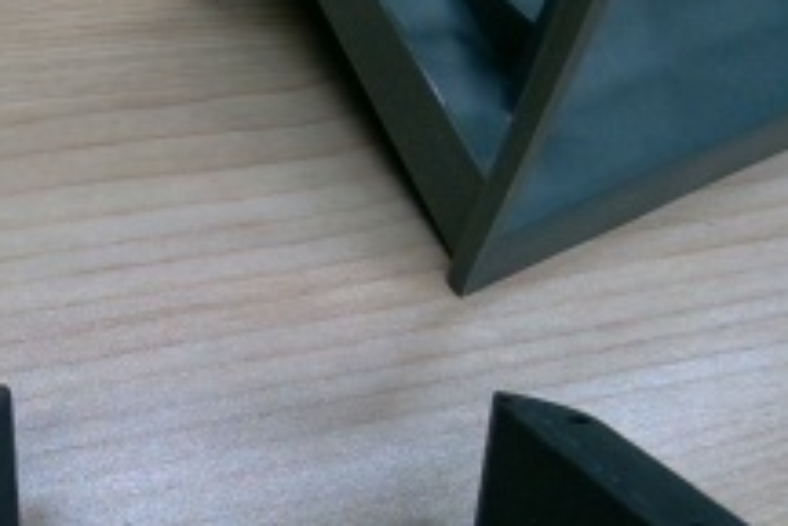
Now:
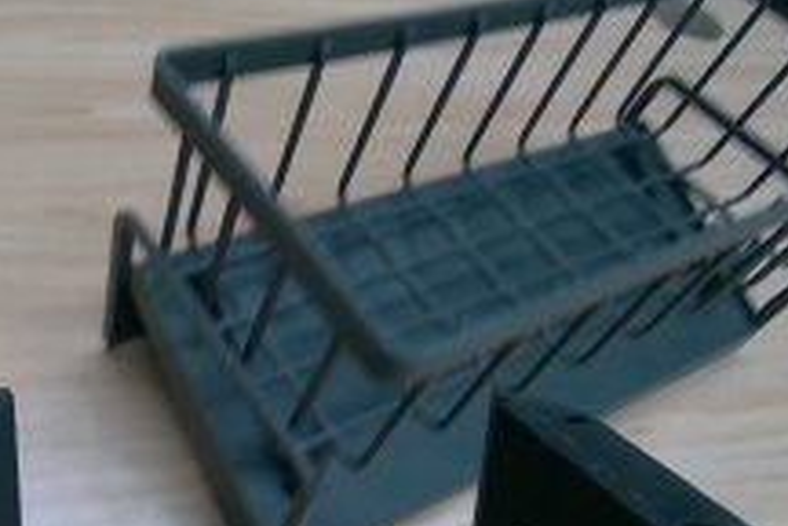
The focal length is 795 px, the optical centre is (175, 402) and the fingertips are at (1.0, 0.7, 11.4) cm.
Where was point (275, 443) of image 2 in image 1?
[494, 14]
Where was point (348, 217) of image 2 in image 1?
out of view
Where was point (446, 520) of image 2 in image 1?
[772, 182]
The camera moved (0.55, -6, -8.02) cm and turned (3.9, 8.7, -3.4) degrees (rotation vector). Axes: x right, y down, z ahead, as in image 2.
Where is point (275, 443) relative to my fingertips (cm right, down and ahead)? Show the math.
In image 1: (494, 14)
Lens distortion: small
With the camera's turn undone = (494, 14) rotated by (-3.9, -8.7, 3.4) degrees = (373, 110)
Parallax in y = 110 - 443 = -333 px
Pixels from centre = 110 - 402 = -292 px
Depth = (focal length × move down - pixels from centre × move ahead) / parallax = (795 × (-6) - (-292) × (-8.02)) / (-333) = (-4770 - 2341.84) / (-333) = -7111.84 / (-333) = 21.4 cm
Right of the camera = (x - centre x) × depth / focal length = (275 - 175) × 21.4 / 795 = 2.7 cm
Down from the camera = (y - centre y) × depth / focal length = (443 - 402) × 21.4 / 795 = 1.1 cm
Offset = (right, down, depth) - fingertips = (2.7, 1.1, 21.4) - (1.0, 0.7, 11.4) = (1.7, 0.4, 10.0) cm
Between the fingers? no
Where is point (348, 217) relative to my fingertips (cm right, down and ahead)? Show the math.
In image 1: out of view, so can't triangulate
Estimated depth ≈ 25.4 cm
Right of the camera = (x - centre x) × depth / focal length = (348 - 175) × 25.4 / 795 = 5.5 cm
Down from the camera = (y - centre y) × depth / focal length = (217 - 402) × 25.4 / 795 = -5.9 cm
Offset = (right, down, depth) - fingertips = (5.5, -5.9, 25.4) - (1.0, 0.7, 11.4) = (4.5, -6.6, 14.0) cm
Between the fingers? no
